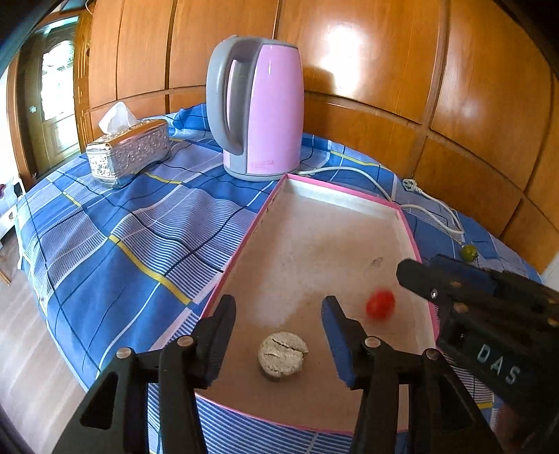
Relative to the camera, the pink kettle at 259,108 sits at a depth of 27 centimeters.
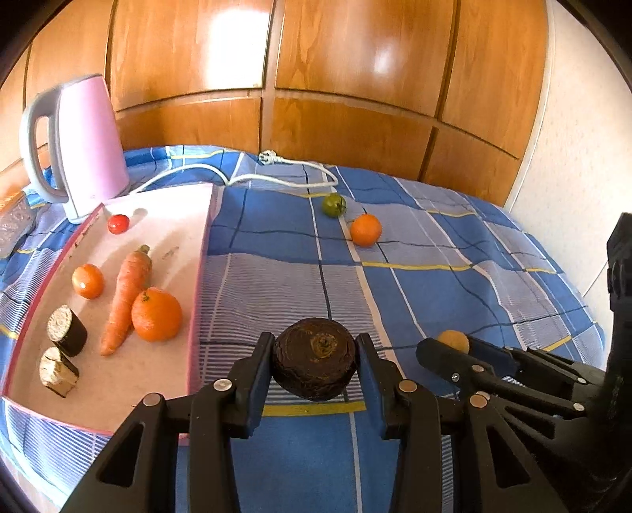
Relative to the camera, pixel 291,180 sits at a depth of 37 centimeters.
